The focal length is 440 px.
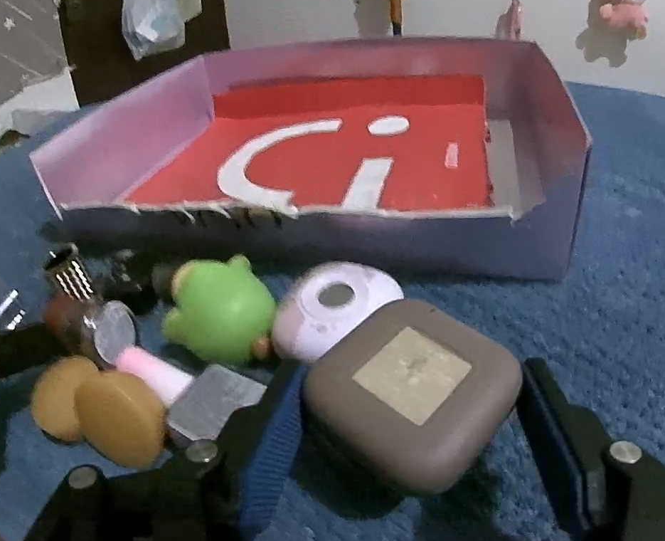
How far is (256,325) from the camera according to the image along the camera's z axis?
0.527 ft

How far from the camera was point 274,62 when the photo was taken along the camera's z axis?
368mm

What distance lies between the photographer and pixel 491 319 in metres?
0.167

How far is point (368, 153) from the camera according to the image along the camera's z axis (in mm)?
301

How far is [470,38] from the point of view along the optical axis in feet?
1.000

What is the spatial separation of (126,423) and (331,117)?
30.2 centimetres

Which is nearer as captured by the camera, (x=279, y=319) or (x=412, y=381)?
(x=412, y=381)

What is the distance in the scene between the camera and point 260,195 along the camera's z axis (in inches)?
10.79

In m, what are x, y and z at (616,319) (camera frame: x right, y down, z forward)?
(0.117, 0.022, 0.153)

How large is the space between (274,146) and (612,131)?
283mm

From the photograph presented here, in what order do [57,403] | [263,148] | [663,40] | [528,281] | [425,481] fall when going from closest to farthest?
[425,481], [57,403], [528,281], [263,148], [663,40]

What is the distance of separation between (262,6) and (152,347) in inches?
62.44

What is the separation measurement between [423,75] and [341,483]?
31.9 centimetres

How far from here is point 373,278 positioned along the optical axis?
167 mm

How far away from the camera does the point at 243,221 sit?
0.194 m

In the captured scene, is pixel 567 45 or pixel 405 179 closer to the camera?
pixel 405 179

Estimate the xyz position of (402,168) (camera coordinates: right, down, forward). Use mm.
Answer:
(45, -66, 275)

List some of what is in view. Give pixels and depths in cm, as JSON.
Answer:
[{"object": "brown rounded-square case", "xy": [411, 396], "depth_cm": 10.1}, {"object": "lilac oval compact", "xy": [332, 307], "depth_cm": 15.6}]
